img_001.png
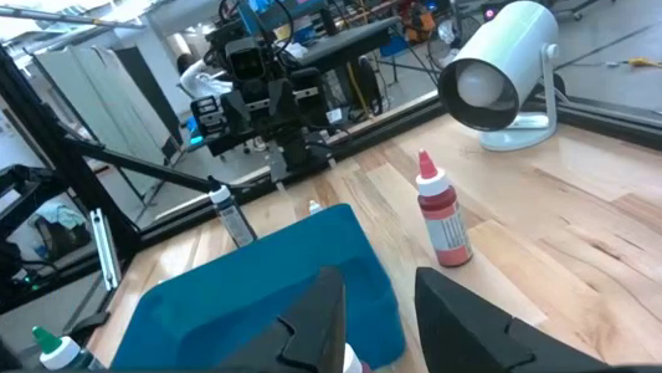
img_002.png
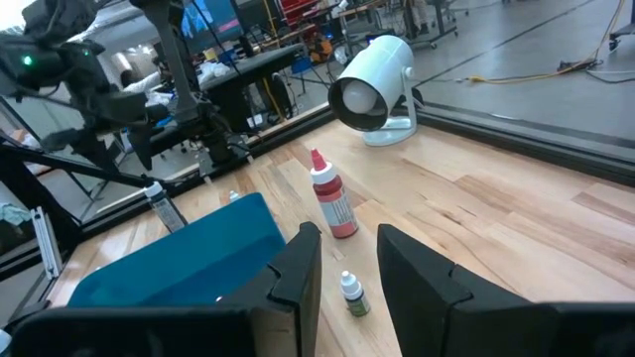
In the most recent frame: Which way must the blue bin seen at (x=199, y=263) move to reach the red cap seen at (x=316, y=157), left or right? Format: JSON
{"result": "right"}
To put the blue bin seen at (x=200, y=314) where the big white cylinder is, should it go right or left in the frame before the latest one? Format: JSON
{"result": "right"}
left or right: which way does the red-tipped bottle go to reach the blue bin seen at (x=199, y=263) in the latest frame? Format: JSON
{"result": "left"}
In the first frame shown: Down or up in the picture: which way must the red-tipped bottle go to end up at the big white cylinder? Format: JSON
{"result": "up"}
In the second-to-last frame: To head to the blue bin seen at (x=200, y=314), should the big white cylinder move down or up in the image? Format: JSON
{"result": "down"}
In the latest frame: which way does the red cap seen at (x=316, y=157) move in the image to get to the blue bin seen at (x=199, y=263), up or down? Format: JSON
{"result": "down"}
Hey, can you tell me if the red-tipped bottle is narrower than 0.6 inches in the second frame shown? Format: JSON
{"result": false}
